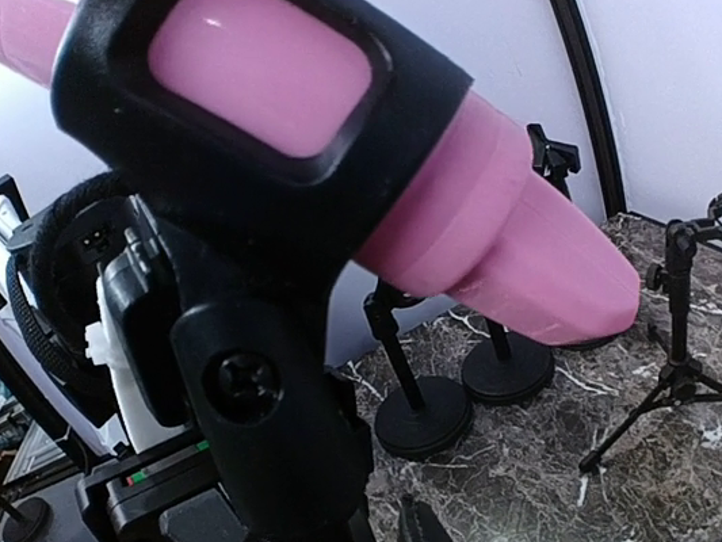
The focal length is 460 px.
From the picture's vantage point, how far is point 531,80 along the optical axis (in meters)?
0.64

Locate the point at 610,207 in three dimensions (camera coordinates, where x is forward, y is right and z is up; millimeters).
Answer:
(730, 436, 112)

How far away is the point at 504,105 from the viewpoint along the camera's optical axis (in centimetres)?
64.0

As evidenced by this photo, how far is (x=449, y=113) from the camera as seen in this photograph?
50 millimetres

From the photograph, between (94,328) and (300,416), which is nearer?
(300,416)

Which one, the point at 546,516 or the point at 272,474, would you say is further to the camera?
the point at 546,516

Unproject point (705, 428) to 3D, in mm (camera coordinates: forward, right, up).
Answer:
(327, 316, -140)

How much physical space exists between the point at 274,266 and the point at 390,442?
1.478 feet

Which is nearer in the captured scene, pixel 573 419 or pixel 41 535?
pixel 573 419

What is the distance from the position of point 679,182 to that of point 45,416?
1.03 meters

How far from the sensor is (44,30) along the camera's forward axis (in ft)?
0.14

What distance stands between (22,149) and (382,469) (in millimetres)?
597

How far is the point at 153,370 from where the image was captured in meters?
0.09

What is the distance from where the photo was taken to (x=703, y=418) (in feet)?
1.10

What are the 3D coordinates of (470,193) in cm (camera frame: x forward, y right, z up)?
(5.3, 1.3, 0.9)

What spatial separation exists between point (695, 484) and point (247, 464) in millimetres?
402

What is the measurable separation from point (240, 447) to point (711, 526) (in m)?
0.39

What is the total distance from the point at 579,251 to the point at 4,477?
1.14 metres

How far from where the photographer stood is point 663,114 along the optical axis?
54.0cm

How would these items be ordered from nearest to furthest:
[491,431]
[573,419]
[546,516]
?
[546,516] < [573,419] < [491,431]

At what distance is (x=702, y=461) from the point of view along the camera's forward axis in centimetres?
30.3

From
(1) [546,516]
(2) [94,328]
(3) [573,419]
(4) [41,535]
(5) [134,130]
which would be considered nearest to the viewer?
(5) [134,130]

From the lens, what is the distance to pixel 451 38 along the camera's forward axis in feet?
1.92
